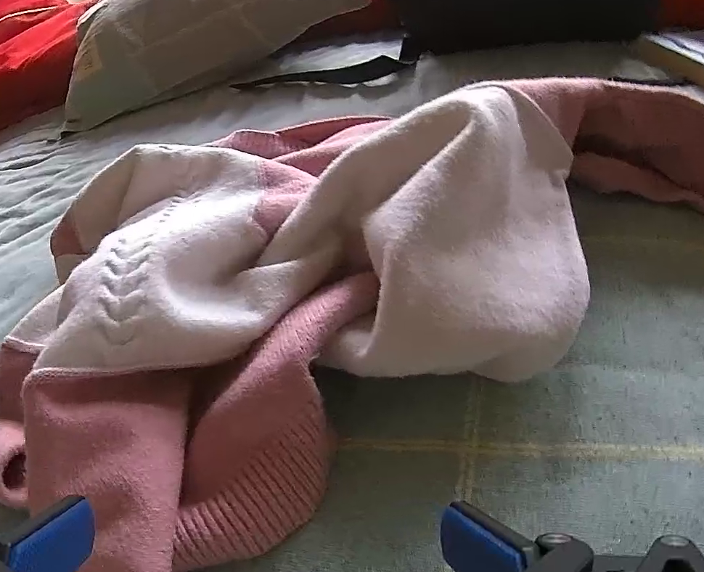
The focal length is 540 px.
Of the two, the point at (360, 173) and the pale green bedspread at (615, 432), the one nearest the camera is the pale green bedspread at (615, 432).
As far as I can tell, the point at (164, 409) is 22.2 cm from the camera.
In camera coordinates, the point at (244, 80) has a depth of 65.8 cm.
When the point at (673, 503) and the point at (19, 169) are compared by distance to the camera, the closer is the point at (673, 503).
Looking through the camera, the point at (474, 13) is about 55.7 cm away.
The 3D distance between the pale green bedspread at (615, 432) and the point at (360, 173) comes to 17.7 cm.
Straight-line distance, the point at (164, 409) to the point at (153, 483): 3.6 cm.
The distance separating the point at (244, 80) and the point at (673, 503) is roughly 64.7 cm.
